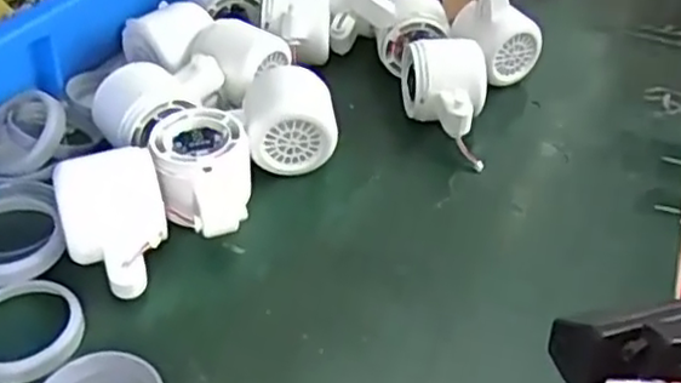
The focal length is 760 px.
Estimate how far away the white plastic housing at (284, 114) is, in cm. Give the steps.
Endpoints: (290, 65), (290, 176)
True size: about 7.3 cm
Size in the image = 176 - 65 = 111 px
Depth = focal length * true size / size in the image = 760 * 7.3 / 111 = 50.0 cm
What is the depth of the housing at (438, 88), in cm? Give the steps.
Endpoints: (451, 37), (451, 138)
True size: about 7.1 cm
Size in the image = 138 - 37 = 101 px
Depth = focal length * true size / size in the image = 760 * 7.1 / 101 = 53.4 cm
